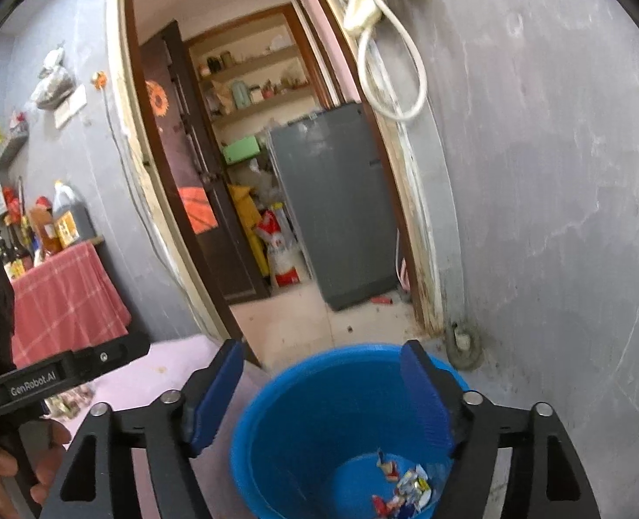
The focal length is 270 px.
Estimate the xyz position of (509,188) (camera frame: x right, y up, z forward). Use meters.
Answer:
(0.391, 0.151, 0.441)

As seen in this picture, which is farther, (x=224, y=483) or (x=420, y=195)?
(x=420, y=195)

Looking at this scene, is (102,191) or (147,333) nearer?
(102,191)

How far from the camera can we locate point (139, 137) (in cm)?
60.5

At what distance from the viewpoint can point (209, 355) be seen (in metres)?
0.32

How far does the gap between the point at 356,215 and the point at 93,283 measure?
985 mm

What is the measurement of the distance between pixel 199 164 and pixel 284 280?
882mm

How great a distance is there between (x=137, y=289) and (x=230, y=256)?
0.83m

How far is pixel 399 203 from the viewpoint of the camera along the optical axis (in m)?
0.77

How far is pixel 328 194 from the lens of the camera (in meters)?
1.05

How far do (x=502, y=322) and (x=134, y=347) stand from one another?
30.45 inches

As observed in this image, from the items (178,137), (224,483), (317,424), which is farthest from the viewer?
(178,137)

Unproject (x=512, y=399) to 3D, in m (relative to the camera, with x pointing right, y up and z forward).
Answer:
(0.525, -0.369, 0.509)

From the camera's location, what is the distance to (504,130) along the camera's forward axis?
1.255ft

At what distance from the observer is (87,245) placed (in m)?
0.57

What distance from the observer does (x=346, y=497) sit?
32.6 centimetres

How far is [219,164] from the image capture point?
1.44 meters
